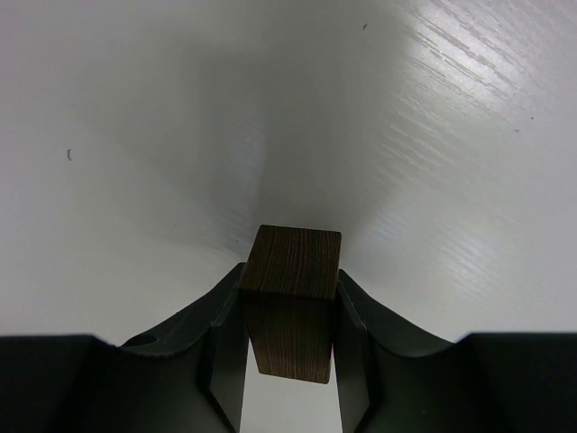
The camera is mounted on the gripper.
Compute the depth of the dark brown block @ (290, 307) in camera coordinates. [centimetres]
10.8
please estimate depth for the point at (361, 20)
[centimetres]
10.0
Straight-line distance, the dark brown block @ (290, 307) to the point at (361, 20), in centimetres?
8.6
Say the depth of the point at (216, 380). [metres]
0.079
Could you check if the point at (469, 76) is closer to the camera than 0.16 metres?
Yes.
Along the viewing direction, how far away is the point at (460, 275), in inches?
6.1
